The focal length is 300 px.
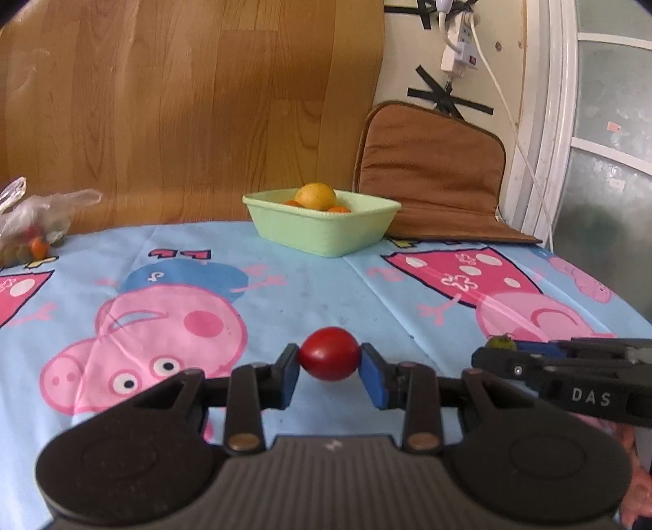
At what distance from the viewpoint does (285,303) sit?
25.0 cm

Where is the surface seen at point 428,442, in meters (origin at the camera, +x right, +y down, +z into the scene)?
(0.022, 0.036, 0.059)

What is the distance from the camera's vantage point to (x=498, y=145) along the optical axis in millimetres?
580

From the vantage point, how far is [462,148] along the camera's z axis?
1.798 feet

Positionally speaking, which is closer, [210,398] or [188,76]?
[210,398]

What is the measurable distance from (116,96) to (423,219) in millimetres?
570

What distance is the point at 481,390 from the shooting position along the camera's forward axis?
8.0 cm

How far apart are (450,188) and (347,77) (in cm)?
31.3

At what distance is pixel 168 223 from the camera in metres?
0.426

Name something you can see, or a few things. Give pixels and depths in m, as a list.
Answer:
- pale green bowl (326, 235): 0.323 m
- wooden board (183, 110): 0.378 m
- red tomato (329, 354): 0.138 m
- yellow-orange fruit (316, 196): 0.424 m

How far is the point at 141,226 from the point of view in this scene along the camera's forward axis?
394mm

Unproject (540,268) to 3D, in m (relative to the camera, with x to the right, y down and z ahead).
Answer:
(0.319, -0.019, 0.390)

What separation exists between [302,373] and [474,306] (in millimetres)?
181

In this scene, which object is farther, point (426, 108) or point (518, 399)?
point (426, 108)

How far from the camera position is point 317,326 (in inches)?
8.92

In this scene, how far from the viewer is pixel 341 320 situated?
237 millimetres

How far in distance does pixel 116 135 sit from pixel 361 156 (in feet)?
1.412

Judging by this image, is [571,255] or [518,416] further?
[571,255]
